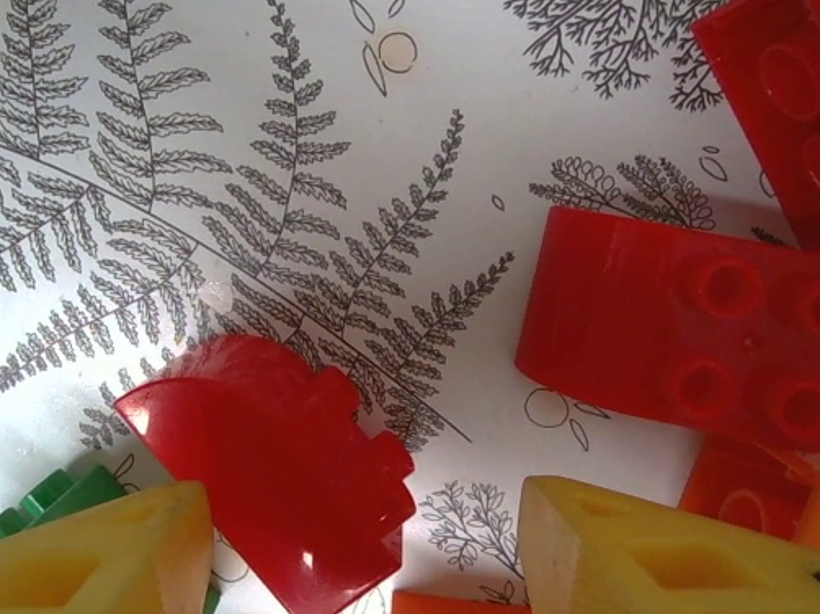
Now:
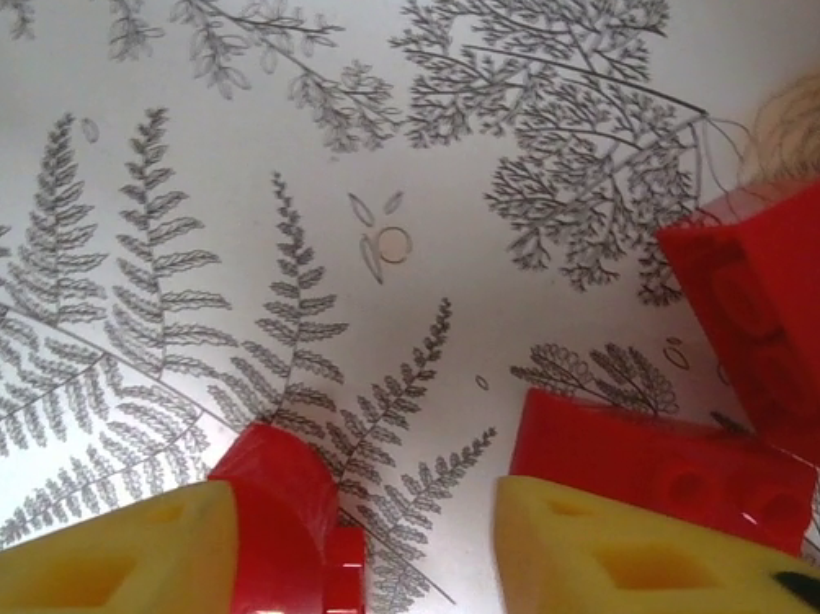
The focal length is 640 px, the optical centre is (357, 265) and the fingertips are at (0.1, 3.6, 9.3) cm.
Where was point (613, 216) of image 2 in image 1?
[643, 9]
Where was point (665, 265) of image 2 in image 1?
[702, 63]
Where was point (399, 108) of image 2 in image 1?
out of view
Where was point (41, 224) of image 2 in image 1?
[15, 47]
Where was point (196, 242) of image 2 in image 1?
[183, 59]
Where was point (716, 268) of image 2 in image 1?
[765, 47]
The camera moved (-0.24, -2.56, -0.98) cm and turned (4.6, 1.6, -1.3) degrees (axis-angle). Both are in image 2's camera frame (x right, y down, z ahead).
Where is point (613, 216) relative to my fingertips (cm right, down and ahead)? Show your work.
In image 1: (643, 9)
Lens distortion: small
Without the rotation = (643, 9) rotated by (-4.6, -1.6, 1.3) degrees = (619, 76)
Shift in y = 76 - 216 = -140 px
Pixels from centre = 76 - 265 = -189 px
Depth = (focal length * move down - pixels from centre * move ahead) / shift = (640 * (-2.56) - (-189) * (-0.98)) / (-140) = (-1638.4 - 185.22) / (-140) = -1823.62 / (-140) = 13.0 cm
Right of the camera = (x - centre x) * depth / focal length = (613 - 357) * 13.0 / 640 = 5.2 cm
Down from the camera = (y - centre y) * depth / focal length = (216 - 265) * 13.0 / 640 = -1.0 cm
Offset = (right, down, depth) - fingertips = (5.2, -1.0, 13.0) - (0.1, 3.6, 9.3) = (5.1, -4.6, 3.7) cm
Is that point where the fingertips would close? no
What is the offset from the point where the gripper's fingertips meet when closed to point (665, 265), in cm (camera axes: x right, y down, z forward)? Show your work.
In image 1: (702, 63)
Lens distortion: small
Without the rotation = (702, 63) rotated by (-4.6, -1.6, 1.3) degrees = (676, 128)
Shift in y = 128 - 265 = -137 px
Pixels from centre = 128 - 265 = -137 px
Depth = (focal length * move down - pixels from centre * move ahead) / shift = (640 * (-2.56) - (-137) * (-0.98)) / (-137) = (-1638.4 - 134.26) / (-137) = -1772.66 / (-137) = 12.9 cm
Right of the camera = (x - centre x) * depth / focal length = (665 - 357) * 12.9 / 640 = 6.2 cm
Down from the camera = (y - centre y) * depth / focal length = (265 - 265) * 12.9 / 640 = 0.0 cm
Offset = (right, down, depth) - fingertips = (6.2, 0.0, 12.9) - (0.1, 3.6, 9.3) = (6.1, -3.6, 3.6) cm
Is that point where the fingertips would close? no
